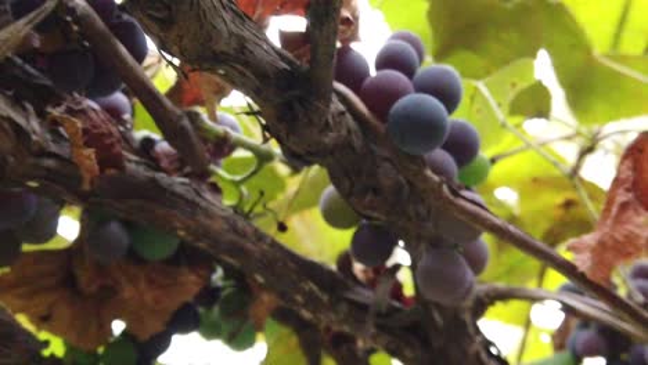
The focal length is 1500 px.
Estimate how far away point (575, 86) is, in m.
0.484
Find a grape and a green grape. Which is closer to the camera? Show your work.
Grape: pixel (417, 123), depth ≈ 40.2 cm
Green grape: pixel (153, 244), depth ≈ 45.7 cm
Comparison: 40.2 < 45.7
Answer: grape
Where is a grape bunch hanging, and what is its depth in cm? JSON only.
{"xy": [431, 141], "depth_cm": 40.6}
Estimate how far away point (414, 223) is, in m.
0.436
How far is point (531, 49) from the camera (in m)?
0.482
